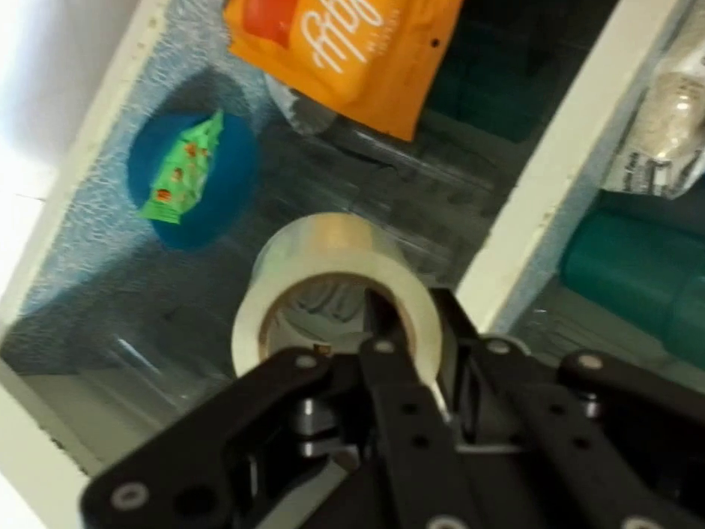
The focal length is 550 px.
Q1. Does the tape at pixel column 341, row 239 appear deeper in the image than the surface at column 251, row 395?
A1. yes

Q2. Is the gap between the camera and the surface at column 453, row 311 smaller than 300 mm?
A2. yes

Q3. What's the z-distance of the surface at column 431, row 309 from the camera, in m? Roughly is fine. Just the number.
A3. 0.15

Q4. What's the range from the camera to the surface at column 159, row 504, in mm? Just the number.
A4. 79

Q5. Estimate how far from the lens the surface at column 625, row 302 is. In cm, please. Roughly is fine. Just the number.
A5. 36

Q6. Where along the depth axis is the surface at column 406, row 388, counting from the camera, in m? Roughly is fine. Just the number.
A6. 0.10

